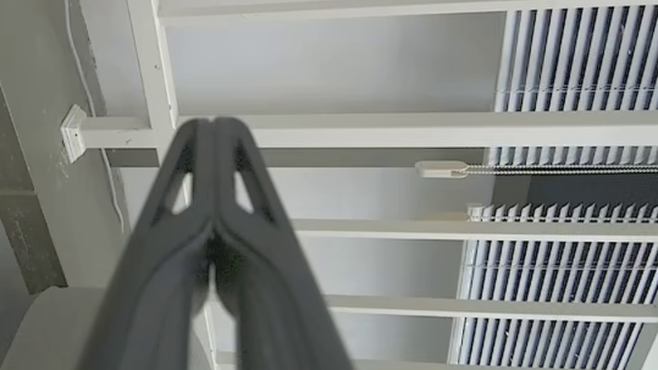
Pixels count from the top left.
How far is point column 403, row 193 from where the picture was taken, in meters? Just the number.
1.27
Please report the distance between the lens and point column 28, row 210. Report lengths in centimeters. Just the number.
83
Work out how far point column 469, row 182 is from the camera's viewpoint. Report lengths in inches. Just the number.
46
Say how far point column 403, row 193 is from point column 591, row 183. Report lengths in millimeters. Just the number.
324
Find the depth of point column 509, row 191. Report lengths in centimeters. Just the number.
113
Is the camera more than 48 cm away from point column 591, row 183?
Yes
